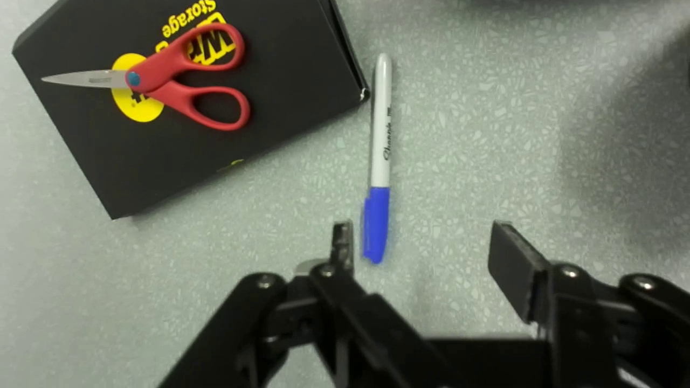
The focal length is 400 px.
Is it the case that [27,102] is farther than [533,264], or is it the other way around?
[27,102]

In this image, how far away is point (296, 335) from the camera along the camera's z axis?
116 millimetres

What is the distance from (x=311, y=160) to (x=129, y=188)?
0.162 meters

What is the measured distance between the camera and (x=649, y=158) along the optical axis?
21.0cm

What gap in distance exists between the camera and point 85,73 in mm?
292

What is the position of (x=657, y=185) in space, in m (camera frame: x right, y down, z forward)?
(0.164, -0.005, 0.209)

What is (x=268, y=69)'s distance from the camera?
0.261 m

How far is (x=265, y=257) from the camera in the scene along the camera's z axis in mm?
313

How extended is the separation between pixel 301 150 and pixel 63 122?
201 millimetres

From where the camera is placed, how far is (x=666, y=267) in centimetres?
21.0

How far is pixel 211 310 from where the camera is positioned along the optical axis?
340 millimetres

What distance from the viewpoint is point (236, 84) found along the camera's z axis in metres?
0.270

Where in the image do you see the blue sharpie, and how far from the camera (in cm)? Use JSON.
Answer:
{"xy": [381, 158], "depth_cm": 26.2}

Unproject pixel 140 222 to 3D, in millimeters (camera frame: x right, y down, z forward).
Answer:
(-190, 25, 364)

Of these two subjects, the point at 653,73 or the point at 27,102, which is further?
the point at 27,102

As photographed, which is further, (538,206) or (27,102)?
(27,102)

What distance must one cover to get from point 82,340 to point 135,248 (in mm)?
137

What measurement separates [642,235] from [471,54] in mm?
139
